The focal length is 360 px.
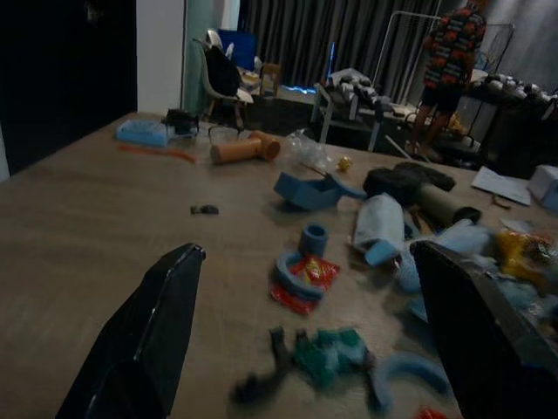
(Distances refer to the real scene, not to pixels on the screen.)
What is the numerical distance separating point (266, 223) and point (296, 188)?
67 mm

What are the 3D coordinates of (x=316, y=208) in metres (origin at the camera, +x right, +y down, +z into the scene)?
(0.047, 0.001, 0.503)

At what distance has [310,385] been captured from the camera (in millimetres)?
247

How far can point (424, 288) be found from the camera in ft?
0.333

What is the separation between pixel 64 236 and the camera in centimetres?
34.6

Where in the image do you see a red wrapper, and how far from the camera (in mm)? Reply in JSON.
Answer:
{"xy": [306, 278], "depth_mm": 353}

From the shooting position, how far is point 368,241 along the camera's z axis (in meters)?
0.402

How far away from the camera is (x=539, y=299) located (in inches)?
14.83

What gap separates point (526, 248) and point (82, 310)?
1.490 feet

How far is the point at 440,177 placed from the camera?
65.8 cm

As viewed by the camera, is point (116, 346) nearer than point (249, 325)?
Yes

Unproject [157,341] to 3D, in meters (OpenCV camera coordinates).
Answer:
(-0.025, 0.027, 0.072)

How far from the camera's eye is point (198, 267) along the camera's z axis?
0.103m

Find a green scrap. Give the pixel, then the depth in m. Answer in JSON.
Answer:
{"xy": [327, 353], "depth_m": 0.269}

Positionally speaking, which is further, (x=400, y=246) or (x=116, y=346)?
(x=400, y=246)

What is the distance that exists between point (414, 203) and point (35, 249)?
49.3 centimetres

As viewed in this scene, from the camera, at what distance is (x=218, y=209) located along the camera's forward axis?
0.449 m

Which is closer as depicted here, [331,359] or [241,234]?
[331,359]

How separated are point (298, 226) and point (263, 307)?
0.526 feet

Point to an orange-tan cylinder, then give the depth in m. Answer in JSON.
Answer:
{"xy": [245, 148], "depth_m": 0.619}
